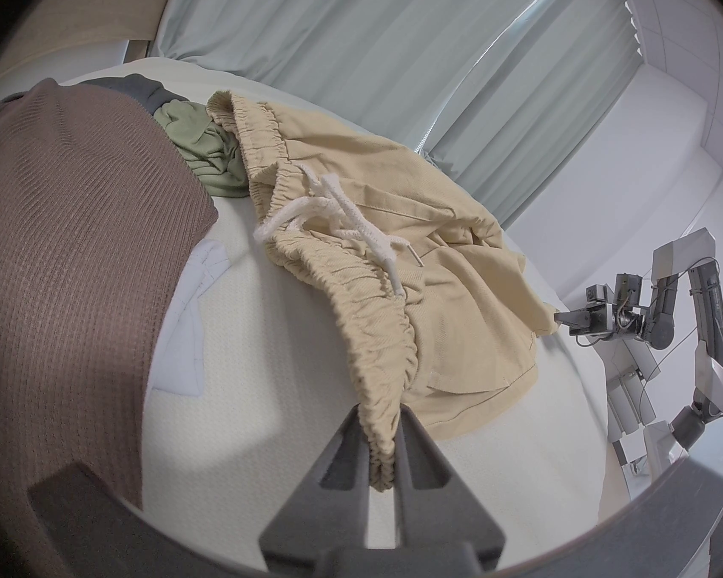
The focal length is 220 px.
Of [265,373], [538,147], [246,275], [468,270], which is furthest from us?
[538,147]

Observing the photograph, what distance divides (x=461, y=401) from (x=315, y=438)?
0.09 m

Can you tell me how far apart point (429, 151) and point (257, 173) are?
4.638 feet

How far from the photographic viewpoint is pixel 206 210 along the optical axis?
11.2 centimetres

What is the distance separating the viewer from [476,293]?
0.646 ft

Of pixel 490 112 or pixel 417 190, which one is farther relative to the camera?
pixel 490 112

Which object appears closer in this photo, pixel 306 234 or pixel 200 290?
pixel 200 290

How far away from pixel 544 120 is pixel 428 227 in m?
1.92

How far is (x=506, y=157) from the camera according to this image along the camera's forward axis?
130.1cm

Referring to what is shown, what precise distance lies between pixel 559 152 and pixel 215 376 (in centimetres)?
240.9

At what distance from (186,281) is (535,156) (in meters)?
2.16

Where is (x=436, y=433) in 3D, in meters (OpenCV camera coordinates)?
(0.041, 0.082, 0.107)

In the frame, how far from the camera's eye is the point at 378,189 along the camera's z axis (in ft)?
0.51

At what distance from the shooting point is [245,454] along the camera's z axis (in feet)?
0.21

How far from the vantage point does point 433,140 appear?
1128mm

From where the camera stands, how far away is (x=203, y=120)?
130 mm

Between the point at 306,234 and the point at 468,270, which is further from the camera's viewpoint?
the point at 468,270

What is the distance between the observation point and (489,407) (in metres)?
0.13

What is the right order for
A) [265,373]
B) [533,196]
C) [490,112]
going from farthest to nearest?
[533,196] > [490,112] > [265,373]

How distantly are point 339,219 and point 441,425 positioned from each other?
0.433 ft

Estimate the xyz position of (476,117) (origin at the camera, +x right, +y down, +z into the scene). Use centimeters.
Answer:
(67.4, -103.5, 100.3)

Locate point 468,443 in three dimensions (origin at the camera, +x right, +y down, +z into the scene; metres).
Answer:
(0.067, 0.098, 0.112)

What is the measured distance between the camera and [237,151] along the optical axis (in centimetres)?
14.2
